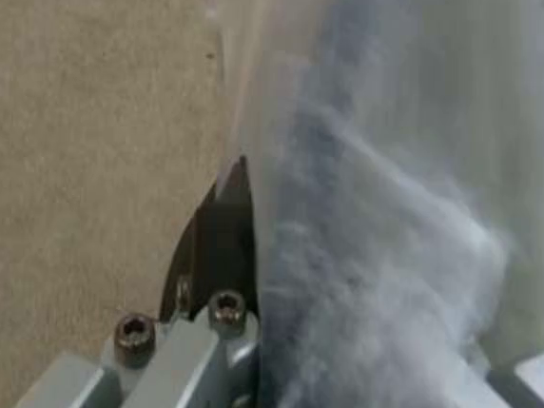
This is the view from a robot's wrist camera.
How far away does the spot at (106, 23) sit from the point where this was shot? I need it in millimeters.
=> 559
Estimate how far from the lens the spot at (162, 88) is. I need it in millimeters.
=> 556
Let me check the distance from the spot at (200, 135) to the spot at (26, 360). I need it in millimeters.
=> 269
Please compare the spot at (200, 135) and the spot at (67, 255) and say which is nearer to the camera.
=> spot at (67, 255)
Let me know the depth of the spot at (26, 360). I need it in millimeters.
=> 389
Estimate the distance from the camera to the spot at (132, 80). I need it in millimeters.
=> 543
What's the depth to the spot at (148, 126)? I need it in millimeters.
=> 528
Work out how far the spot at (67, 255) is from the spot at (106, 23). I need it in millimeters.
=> 242
